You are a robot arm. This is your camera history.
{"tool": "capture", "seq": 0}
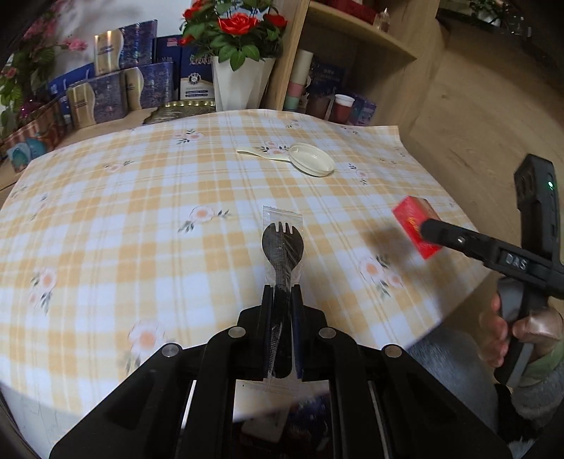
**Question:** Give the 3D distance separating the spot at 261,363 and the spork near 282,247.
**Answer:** 8.3 cm

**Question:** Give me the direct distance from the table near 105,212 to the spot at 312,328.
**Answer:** 30.4 cm

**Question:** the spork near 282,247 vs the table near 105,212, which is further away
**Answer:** the table

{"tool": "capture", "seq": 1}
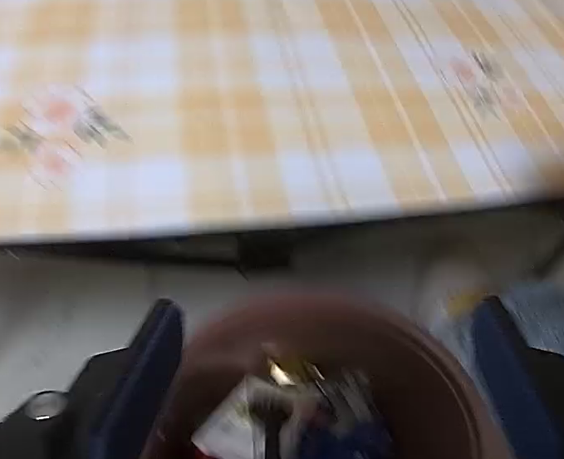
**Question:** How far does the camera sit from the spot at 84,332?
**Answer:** 68.6 cm

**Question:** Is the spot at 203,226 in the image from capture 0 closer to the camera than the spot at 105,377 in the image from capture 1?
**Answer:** no

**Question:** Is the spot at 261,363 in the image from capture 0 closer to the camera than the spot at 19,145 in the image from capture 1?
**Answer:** yes

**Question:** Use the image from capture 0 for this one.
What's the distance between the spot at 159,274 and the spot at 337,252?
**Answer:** 21.2 cm

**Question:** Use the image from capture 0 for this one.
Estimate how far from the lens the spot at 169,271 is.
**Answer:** 20.5 cm

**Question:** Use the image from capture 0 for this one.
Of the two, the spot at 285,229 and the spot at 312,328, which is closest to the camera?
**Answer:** the spot at 312,328

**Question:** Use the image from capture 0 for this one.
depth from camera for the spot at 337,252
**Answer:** 26.8 cm

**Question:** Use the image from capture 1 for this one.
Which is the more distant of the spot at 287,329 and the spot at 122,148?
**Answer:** the spot at 287,329

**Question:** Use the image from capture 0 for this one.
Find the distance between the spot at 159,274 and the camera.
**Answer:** 20.0 cm

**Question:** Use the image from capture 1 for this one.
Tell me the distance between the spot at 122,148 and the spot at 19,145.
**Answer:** 5.7 cm

